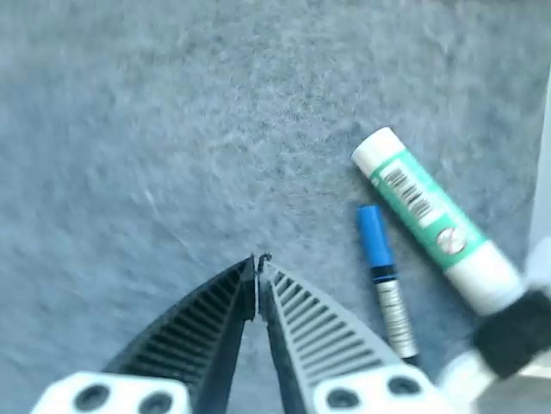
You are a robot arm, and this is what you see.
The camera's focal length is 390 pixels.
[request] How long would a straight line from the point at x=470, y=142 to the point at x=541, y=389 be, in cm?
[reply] 9.9 centimetres.
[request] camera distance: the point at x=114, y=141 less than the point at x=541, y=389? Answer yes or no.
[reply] No.
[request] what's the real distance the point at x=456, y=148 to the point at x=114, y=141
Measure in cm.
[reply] 15.5 centimetres.
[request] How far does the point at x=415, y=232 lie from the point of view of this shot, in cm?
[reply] 15.6 centimetres.
